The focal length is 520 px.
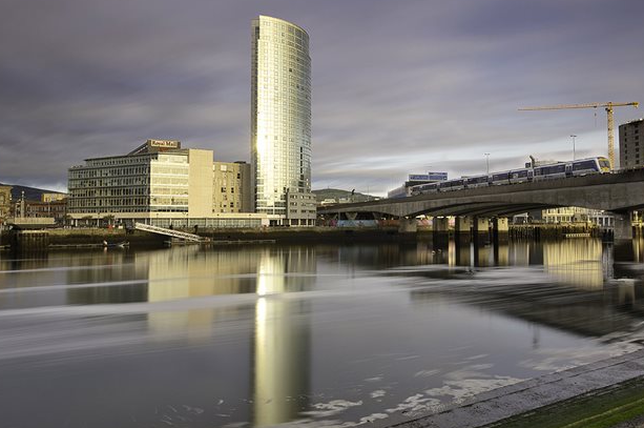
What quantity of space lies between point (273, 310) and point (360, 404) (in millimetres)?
15082

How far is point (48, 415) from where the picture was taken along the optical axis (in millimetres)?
11490

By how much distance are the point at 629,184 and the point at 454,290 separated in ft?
120

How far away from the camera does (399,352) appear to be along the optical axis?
1754 centimetres

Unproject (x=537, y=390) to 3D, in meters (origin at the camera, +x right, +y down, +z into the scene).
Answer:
(4.84, 3.98, 12.01)

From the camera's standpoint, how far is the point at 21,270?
165 feet

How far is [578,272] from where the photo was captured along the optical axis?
48.2m

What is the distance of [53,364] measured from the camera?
16106 millimetres

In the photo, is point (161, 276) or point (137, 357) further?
point (161, 276)

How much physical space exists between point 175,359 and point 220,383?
11.0 feet

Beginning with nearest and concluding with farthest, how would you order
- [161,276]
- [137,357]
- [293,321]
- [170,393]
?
[170,393], [137,357], [293,321], [161,276]

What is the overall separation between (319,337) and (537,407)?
10.6 meters

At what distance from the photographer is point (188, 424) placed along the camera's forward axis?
1094 centimetres

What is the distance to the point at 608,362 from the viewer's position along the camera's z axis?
14.6 meters

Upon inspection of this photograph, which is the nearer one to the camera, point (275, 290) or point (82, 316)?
point (82, 316)

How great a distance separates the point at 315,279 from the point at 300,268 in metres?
11.1

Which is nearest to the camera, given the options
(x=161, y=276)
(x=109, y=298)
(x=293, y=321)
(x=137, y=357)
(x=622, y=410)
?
(x=622, y=410)

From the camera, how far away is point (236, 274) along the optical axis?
46.7 m

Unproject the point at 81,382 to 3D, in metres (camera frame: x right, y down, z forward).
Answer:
(-6.61, 4.61, 14.19)

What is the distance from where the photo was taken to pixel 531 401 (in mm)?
11261

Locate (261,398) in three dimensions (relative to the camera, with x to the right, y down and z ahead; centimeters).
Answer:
(-150, 448, 1278)

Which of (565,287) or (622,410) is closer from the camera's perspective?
(622,410)

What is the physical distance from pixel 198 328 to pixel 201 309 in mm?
5342
